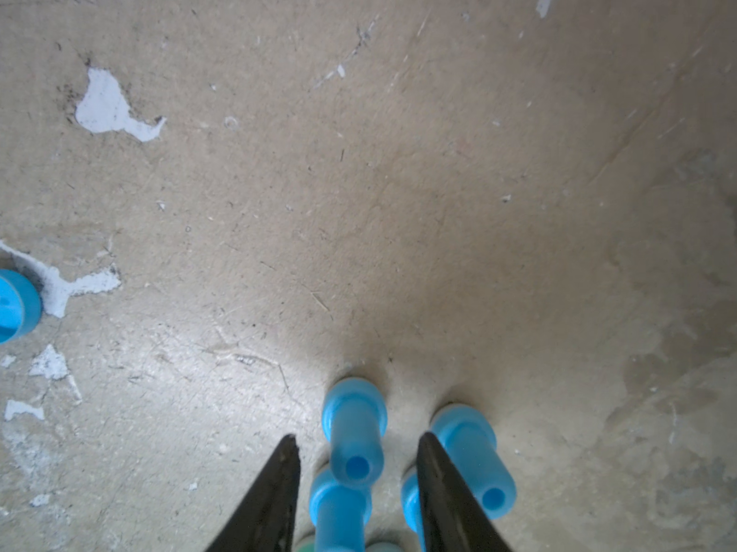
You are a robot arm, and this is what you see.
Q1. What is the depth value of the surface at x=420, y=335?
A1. ~13.2 cm

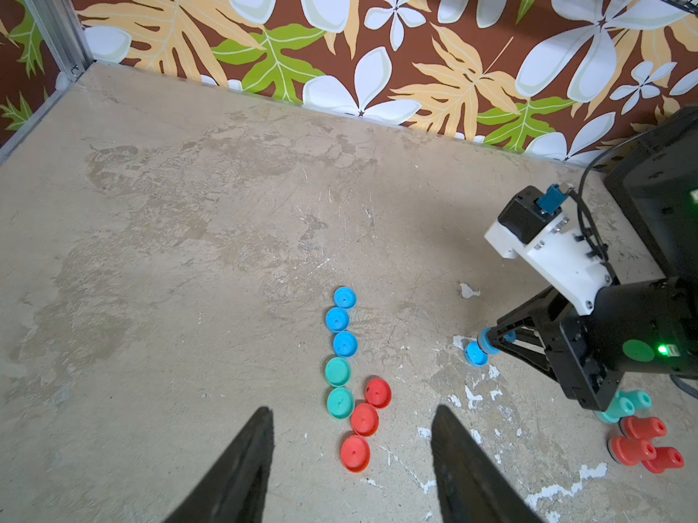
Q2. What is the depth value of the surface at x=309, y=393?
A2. ~28.5 cm

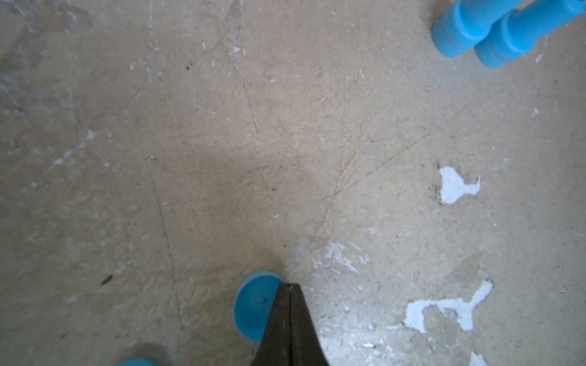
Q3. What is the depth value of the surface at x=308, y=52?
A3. ~11.2 cm

